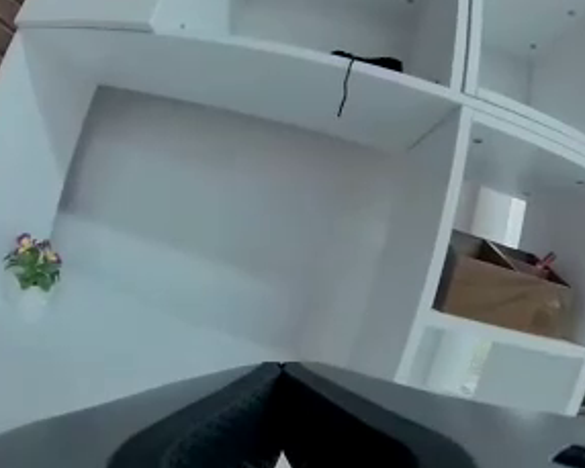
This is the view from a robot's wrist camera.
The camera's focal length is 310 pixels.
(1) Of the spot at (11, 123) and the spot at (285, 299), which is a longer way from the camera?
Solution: the spot at (285, 299)
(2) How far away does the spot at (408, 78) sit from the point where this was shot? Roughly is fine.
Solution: 32 cm
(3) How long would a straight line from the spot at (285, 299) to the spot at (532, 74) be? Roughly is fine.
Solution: 74 cm
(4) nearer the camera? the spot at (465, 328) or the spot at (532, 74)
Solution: the spot at (465, 328)
